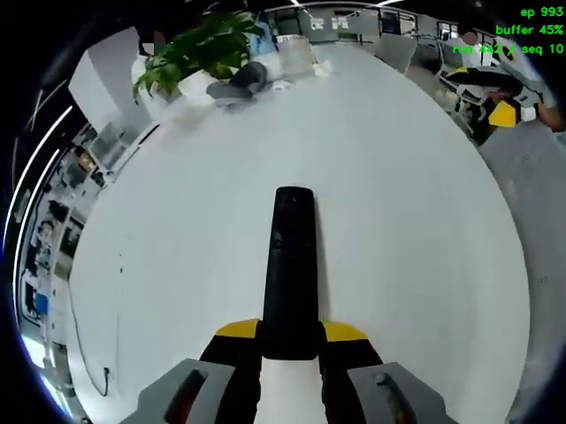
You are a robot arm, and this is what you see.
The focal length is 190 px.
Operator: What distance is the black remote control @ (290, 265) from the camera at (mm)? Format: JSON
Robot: {"answer_mm": 121}
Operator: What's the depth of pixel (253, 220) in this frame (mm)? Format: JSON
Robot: {"answer_mm": 190}
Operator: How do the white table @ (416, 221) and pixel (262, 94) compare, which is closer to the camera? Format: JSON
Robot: {"answer": "white table @ (416, 221)"}
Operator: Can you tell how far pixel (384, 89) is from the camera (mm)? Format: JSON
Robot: {"answer_mm": 289}
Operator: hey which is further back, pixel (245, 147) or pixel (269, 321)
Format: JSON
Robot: {"answer": "pixel (245, 147)"}
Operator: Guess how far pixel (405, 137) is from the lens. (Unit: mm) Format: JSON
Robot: {"answer_mm": 205}
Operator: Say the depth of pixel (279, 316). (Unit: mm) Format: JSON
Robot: {"answer_mm": 104}
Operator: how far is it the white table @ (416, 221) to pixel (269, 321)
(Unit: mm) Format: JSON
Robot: {"answer_mm": 154}
